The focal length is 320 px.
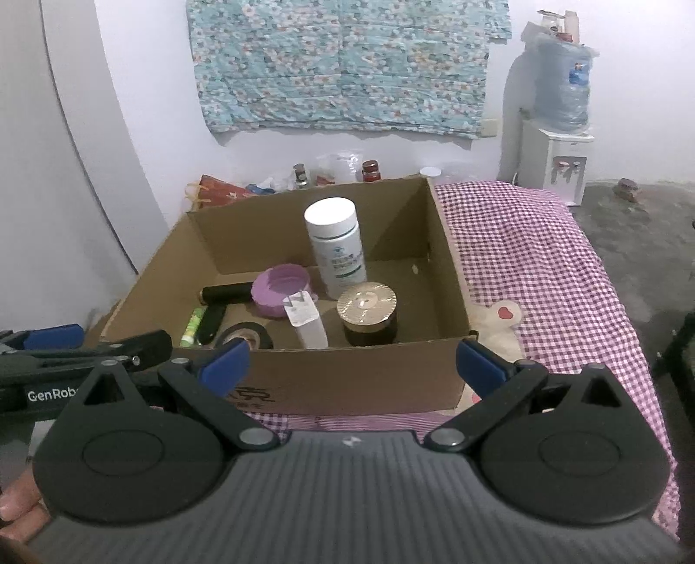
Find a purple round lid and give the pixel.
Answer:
(282, 292)

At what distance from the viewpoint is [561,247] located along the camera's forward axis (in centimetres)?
40.6

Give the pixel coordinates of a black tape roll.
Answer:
[245, 336]

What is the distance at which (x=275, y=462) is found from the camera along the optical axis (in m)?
0.049

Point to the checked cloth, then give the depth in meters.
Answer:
(543, 260), 0.391 meters

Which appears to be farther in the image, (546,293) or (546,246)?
(546,246)

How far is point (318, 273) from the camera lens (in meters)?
0.418

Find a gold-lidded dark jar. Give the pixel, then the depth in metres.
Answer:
(369,312), 0.306 metres

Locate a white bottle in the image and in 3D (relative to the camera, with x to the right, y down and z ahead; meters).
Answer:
(336, 247), at (-0.019, -0.024, 0.328)

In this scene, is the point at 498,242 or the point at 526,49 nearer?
the point at 498,242

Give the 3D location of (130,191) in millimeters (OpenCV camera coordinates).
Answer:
(-747, -264, 872)

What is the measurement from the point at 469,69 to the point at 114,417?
151.5 cm

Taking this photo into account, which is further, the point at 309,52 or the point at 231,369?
the point at 309,52

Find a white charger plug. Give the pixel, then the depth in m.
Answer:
(306, 321), 0.309 m

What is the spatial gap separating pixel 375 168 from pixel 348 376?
4.224ft

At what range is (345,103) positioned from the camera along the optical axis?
1.263 meters

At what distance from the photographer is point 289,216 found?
386mm

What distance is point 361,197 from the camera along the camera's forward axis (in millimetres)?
366

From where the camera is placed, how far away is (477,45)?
1.065m

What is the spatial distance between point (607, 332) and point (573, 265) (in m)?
0.120

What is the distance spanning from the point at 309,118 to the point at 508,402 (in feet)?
4.724

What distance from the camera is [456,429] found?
5.8 centimetres

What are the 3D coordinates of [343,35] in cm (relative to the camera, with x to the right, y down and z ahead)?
(-4.8, -95.1, 106.5)
